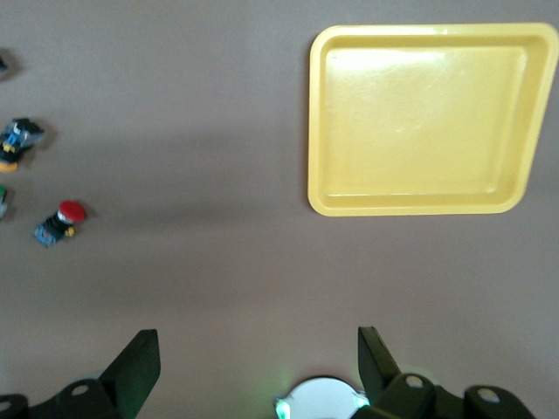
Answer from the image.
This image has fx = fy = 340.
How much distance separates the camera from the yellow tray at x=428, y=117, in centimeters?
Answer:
50.0cm
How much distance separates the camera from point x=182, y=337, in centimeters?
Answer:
62.9cm
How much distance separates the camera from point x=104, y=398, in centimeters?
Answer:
9.9cm
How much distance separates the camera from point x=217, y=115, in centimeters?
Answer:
49.2cm
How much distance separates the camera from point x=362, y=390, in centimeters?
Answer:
68.3cm
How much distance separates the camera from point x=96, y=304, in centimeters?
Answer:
60.0cm
